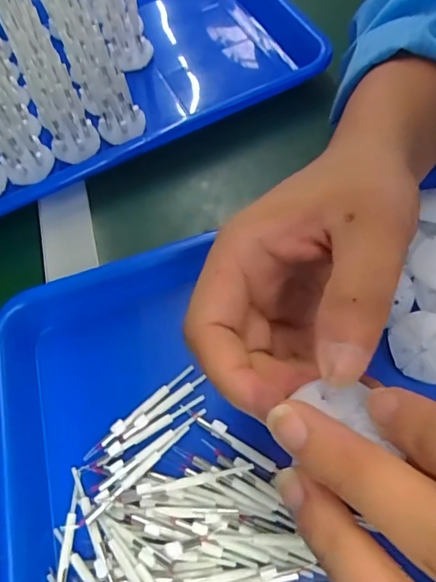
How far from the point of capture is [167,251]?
0.953ft

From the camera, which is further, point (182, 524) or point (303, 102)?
point (303, 102)

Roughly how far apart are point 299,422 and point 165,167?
26.9 cm

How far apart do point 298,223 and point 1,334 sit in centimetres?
19.3

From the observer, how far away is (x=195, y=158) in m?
0.366

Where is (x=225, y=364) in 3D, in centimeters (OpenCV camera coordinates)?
(0.2, 2.7, 17.6)

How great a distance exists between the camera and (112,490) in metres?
0.249

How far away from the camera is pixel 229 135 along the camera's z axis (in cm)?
37.1

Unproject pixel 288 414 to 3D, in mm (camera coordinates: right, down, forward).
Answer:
(21, 37, 145)

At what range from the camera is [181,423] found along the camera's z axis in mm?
268

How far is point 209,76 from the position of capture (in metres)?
0.396

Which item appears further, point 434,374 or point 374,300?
point 434,374

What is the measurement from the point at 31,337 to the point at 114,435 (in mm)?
80

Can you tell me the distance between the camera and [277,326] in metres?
0.219

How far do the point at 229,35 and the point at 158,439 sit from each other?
364mm

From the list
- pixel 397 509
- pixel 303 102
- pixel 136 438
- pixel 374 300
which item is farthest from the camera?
pixel 303 102

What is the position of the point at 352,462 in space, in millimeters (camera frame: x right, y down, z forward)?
(37, 48, 137)

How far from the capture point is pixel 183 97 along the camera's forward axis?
38.1cm

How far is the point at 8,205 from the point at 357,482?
0.959 feet

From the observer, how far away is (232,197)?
0.342 m

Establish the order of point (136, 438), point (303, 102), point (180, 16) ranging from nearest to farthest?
point (136, 438) → point (303, 102) → point (180, 16)

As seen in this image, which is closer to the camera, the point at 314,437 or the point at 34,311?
the point at 314,437
